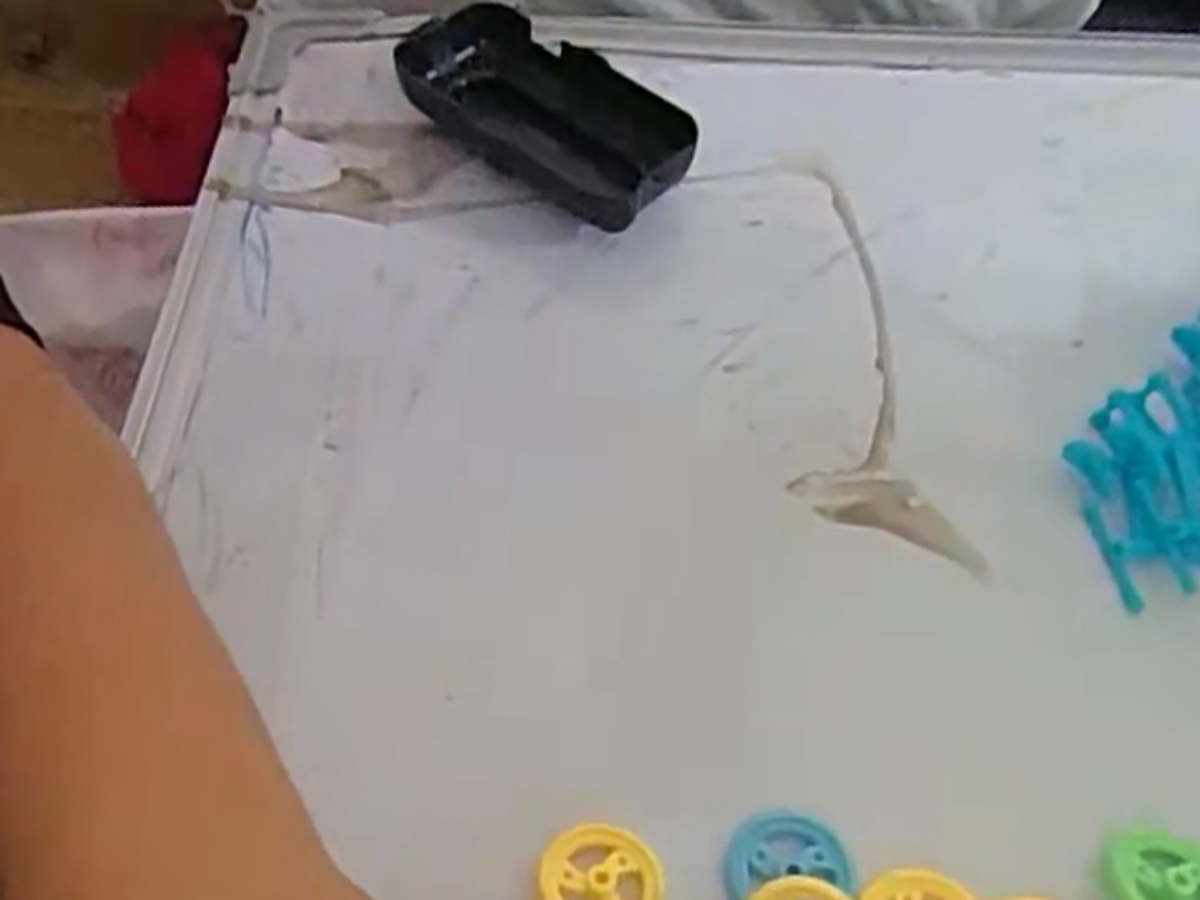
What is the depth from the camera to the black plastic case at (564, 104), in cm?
42.5
